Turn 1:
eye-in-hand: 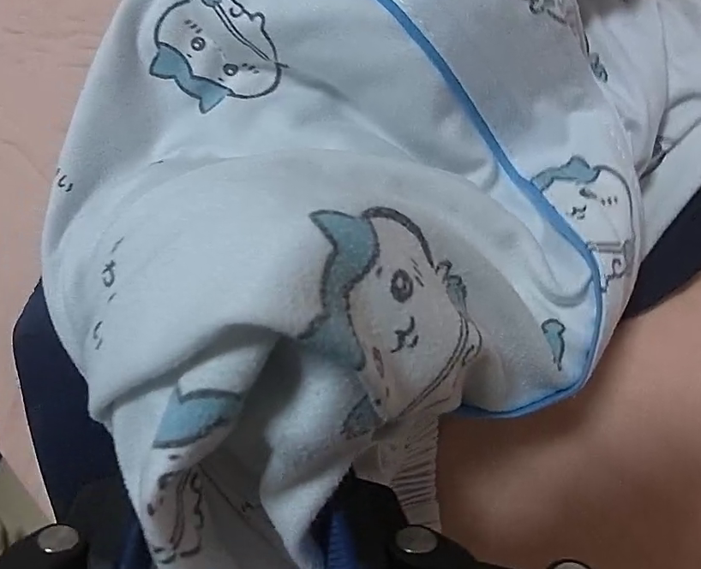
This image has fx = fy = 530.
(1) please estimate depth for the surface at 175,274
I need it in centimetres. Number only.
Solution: 8.0
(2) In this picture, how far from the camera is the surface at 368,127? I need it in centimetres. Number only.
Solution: 12.7
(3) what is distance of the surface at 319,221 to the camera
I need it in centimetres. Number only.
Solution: 8.3
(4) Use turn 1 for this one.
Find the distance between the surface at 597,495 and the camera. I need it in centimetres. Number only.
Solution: 14.3
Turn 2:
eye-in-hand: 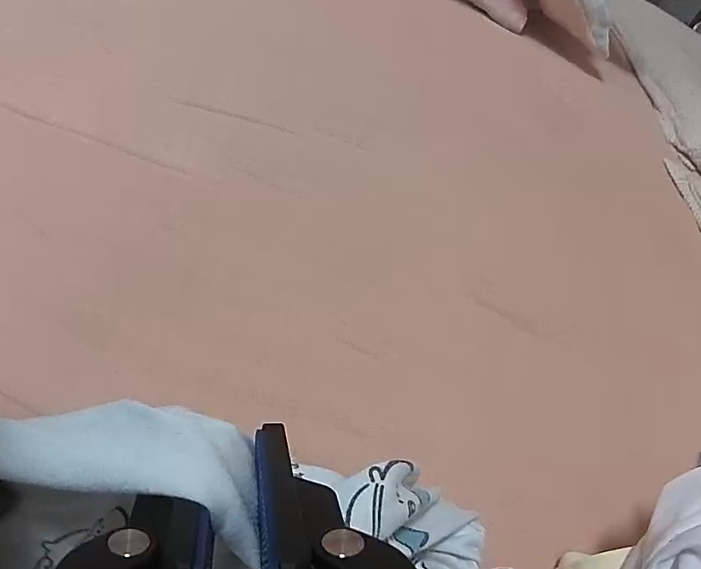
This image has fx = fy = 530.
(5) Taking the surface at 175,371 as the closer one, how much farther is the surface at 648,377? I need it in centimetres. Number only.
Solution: 9.4
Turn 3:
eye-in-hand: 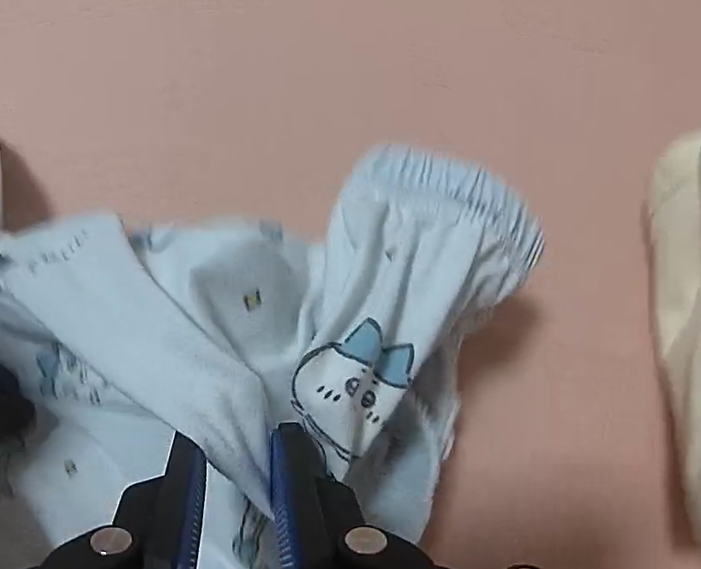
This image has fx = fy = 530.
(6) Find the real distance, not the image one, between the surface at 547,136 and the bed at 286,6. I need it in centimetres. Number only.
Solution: 15.2
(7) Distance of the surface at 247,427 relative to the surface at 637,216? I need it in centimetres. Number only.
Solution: 18.7
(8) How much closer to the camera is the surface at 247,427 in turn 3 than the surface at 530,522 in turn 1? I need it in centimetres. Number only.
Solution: 2.6
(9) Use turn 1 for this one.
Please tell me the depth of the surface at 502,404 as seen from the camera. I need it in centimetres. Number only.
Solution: 13.1
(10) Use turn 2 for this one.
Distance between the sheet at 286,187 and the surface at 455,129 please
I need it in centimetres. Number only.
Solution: 16.1
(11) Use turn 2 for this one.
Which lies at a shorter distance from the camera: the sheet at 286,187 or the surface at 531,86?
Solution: sheet at 286,187
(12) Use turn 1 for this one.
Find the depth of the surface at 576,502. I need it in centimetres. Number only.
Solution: 14.5
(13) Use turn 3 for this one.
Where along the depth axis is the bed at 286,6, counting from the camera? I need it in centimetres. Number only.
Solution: 25.9
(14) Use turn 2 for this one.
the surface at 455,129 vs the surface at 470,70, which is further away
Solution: surface at 470,70
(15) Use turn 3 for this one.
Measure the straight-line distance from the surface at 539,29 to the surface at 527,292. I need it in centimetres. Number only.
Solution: 15.2
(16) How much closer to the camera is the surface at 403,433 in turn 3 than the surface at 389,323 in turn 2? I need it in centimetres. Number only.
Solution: 10.4
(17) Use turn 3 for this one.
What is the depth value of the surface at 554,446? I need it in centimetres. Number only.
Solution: 17.8
